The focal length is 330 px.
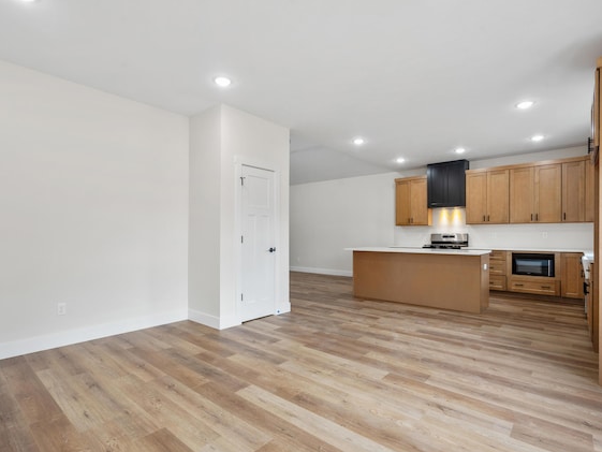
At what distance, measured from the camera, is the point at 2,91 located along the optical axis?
2.97 m

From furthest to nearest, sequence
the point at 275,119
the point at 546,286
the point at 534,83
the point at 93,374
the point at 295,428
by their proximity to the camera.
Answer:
the point at 546,286, the point at 275,119, the point at 534,83, the point at 93,374, the point at 295,428

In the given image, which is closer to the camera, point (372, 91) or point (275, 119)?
point (372, 91)

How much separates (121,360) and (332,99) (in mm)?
3518

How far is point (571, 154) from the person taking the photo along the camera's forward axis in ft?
20.1

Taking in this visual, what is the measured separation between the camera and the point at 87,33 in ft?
8.44

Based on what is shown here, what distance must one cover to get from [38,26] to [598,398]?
4.98 m

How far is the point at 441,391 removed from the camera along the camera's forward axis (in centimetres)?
245

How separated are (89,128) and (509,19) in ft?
13.2

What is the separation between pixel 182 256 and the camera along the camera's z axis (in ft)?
14.3

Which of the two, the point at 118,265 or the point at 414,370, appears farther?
the point at 118,265

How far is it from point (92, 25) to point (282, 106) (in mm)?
2116

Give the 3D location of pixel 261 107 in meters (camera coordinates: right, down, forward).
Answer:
(-0.51, -1.48, 4.10)

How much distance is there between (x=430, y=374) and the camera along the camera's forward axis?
275 cm

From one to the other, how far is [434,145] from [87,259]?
18.3 ft

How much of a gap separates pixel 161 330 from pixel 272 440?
2.54 metres

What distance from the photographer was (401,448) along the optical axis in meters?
1.79

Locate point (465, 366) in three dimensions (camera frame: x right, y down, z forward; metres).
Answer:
(1.44, 1.24, 2.91)

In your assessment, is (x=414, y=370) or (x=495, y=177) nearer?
(x=414, y=370)

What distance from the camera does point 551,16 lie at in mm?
2429

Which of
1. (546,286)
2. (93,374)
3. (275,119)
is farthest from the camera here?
(546,286)

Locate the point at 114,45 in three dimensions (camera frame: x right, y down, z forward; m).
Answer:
(-1.59, -1.53, 2.73)

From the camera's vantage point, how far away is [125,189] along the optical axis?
3.79 m
